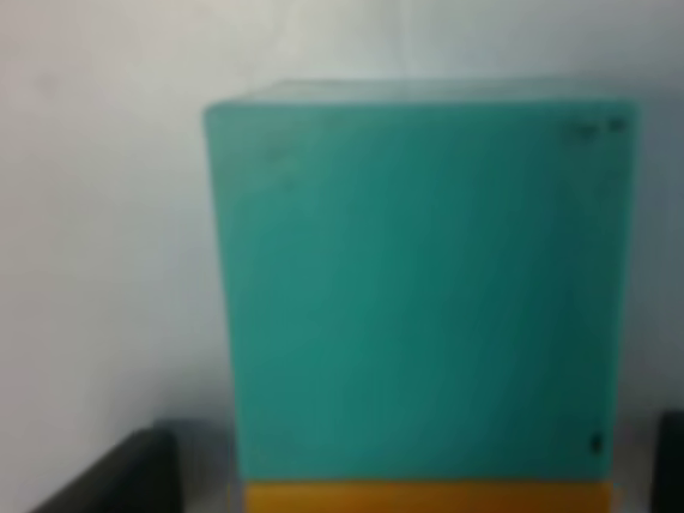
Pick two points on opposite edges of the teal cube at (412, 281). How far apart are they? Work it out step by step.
Physical size ≈ 4.5 cm
Opposite edges: (224, 281), (623, 281)
Size in pixels = 623 - 224 = 399 px
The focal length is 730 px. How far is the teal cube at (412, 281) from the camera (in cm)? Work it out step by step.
Distance from the camera = focal length * physical size / size in pixels = 730 * 4.5 / 399 = 8.2 cm
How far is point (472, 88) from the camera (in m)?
0.09
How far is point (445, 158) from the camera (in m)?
0.08
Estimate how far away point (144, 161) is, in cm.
10.6
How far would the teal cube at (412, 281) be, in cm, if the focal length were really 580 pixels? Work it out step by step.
Distance from the camera = focal length * physical size / size in pixels = 580 * 4.5 / 399 = 6.5 cm
